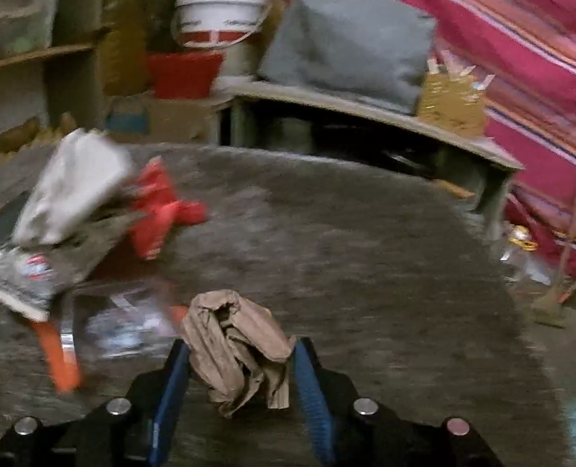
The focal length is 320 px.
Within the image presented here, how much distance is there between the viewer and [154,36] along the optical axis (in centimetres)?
88.1

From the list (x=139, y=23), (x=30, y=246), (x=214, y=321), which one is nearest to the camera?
(x=214, y=321)

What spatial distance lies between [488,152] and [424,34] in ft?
1.09

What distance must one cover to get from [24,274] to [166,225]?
135mm

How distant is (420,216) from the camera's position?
37.0 centimetres

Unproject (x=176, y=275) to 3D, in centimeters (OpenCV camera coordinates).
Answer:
(-8.5, 3.2, 23.5)

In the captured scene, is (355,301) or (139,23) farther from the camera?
(139,23)

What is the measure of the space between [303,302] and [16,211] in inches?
10.08

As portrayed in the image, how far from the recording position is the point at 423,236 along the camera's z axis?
0.33 metres

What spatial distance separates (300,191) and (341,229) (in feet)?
0.28

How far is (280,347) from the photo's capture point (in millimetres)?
116

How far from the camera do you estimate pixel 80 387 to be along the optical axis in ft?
0.46

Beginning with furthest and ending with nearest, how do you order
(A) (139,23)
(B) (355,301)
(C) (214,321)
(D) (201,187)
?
(A) (139,23) > (D) (201,187) > (B) (355,301) > (C) (214,321)

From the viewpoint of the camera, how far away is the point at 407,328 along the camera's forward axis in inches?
8.57

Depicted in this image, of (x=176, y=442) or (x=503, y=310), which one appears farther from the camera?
(x=503, y=310)

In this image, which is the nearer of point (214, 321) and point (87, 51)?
point (214, 321)

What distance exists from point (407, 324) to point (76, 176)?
24.1 cm

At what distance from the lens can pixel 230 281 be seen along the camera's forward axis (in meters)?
0.24

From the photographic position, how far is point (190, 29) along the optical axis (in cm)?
84.8

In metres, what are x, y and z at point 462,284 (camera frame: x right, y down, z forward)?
(0.167, 0.044, 0.269)

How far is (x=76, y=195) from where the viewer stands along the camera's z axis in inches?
5.70

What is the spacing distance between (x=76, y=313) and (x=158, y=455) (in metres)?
0.14

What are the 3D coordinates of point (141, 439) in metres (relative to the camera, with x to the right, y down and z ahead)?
(-0.033, 0.048, 0.058)
